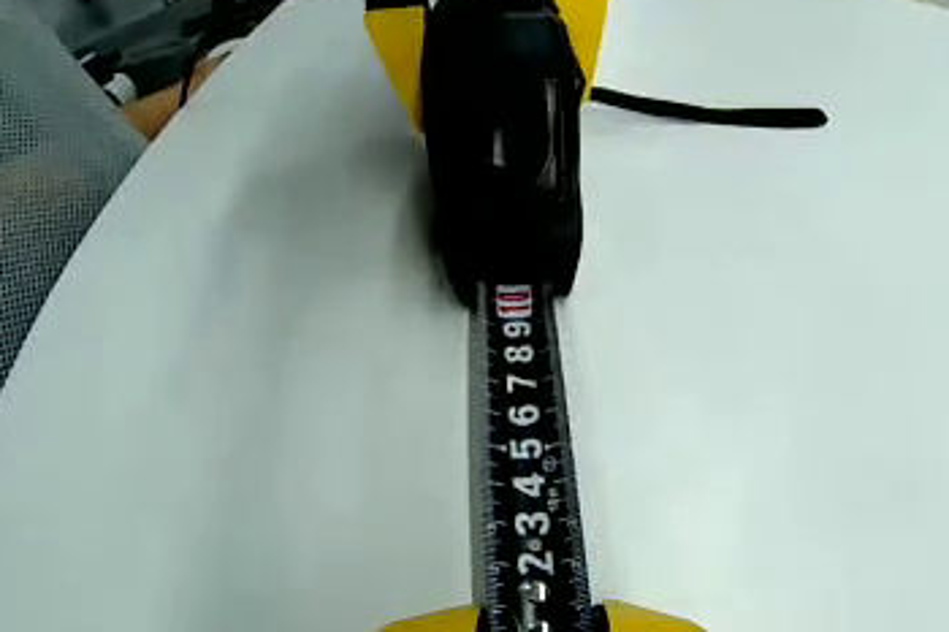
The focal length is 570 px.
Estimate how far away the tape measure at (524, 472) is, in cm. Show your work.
Physical span ≈ 2.4 cm
Edge pixels: (476, 475), (573, 469)
Span in the image = √((573 − 476)² + (475 − 469)²) = 97 px
Distance = focal length × physical span ÷ span in the image = 570 × 2.4 ÷ 97 = 14.1 cm
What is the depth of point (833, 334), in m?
0.18
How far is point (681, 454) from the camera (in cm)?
15.7
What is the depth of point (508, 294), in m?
0.18
